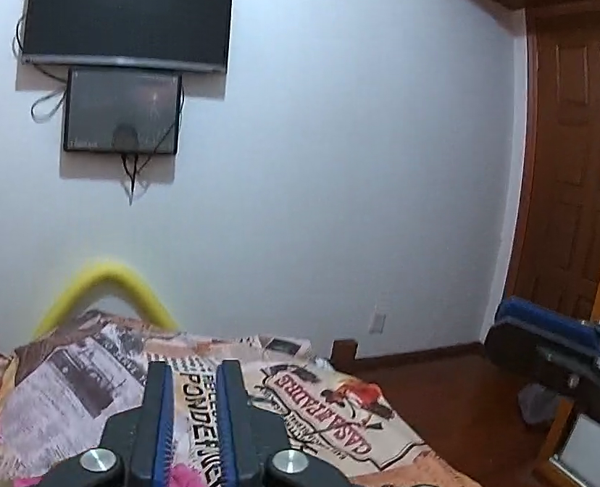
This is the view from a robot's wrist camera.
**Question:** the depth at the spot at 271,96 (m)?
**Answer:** 1.688 meters from the camera.

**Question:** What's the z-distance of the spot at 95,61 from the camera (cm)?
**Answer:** I'd say 130.8 centimeters.

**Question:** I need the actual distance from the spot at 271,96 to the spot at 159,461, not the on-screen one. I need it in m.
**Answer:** Close to 1.729 meters.

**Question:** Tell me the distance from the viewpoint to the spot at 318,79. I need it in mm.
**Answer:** The depth is 1762 millimeters.

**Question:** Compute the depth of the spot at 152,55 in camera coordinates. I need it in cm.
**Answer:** Its depth is about 138.9 centimeters.

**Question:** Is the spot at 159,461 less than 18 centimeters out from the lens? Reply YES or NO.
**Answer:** YES.

